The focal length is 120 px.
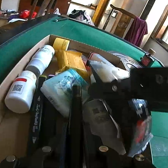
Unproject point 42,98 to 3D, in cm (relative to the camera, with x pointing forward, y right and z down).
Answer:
(14.0, -5.2, 1.7)

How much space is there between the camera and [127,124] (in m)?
0.111

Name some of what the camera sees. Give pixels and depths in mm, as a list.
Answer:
- yellow packet [71, 60]: 211 mm
- black marker [37, 108]: 129 mm
- black pen-like stick [75, 139]: 92 mm

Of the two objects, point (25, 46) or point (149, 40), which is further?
point (149, 40)

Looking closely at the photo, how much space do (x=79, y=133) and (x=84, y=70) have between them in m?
0.128

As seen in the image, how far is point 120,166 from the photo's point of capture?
0.053 m

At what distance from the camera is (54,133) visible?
0.389 ft

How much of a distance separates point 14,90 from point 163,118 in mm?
335

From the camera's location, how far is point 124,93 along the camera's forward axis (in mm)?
104

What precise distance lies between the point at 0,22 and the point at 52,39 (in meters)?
2.263

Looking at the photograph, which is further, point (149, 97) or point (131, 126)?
point (131, 126)

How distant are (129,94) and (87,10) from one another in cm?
232.7

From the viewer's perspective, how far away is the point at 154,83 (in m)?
0.066

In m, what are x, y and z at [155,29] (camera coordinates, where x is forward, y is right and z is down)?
(1.731, 1.338, -1.040)

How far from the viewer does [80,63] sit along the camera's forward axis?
0.710 ft

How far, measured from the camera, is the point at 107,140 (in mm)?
113

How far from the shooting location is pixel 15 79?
0.139m

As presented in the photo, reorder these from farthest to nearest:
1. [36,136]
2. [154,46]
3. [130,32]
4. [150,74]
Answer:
[154,46] → [130,32] → [36,136] → [150,74]
